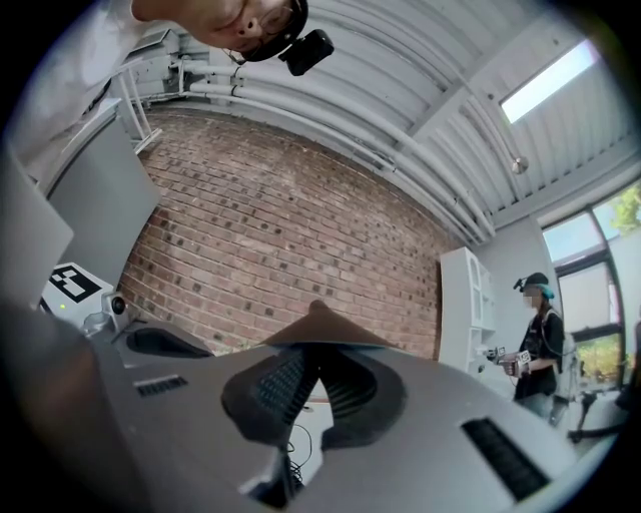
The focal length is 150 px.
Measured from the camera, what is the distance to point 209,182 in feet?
2.41

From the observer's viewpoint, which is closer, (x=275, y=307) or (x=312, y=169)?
(x=275, y=307)

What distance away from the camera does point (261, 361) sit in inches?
2.58

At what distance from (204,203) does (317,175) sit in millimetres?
776

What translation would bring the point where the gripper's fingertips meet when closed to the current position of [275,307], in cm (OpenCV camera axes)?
(-21.5, 19.9, 59.0)

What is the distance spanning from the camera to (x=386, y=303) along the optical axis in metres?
0.95

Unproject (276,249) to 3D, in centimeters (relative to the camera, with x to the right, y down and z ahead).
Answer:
(-23.5, -2.8, 77.8)

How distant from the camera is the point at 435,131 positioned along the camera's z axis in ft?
3.48

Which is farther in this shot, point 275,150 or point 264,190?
point 275,150

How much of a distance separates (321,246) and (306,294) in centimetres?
28.4

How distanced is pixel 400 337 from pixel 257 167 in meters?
1.52

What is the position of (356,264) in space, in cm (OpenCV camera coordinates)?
(21.8, 5.5, 94.3)

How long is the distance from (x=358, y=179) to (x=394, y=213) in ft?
1.45

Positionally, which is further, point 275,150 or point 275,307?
point 275,150

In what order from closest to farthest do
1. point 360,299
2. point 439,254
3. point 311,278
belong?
point 311,278 → point 360,299 → point 439,254

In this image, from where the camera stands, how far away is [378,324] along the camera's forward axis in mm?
882

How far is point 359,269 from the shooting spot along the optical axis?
3.089 ft

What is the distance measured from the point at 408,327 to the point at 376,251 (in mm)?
616

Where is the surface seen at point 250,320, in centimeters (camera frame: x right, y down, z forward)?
(-32.9, 30.2, 63.6)

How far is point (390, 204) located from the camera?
1287mm

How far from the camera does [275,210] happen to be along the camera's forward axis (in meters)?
0.84

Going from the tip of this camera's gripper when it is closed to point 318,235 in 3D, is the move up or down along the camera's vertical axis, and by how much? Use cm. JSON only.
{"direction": "up", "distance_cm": 16.9}

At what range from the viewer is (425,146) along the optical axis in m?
1.25

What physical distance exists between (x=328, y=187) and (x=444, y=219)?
1.77 meters

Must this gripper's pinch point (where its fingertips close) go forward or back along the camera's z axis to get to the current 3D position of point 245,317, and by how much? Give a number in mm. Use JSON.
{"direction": "forward", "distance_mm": 525}

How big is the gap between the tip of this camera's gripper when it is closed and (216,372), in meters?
0.07

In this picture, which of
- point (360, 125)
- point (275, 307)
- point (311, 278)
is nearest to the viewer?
point (275, 307)
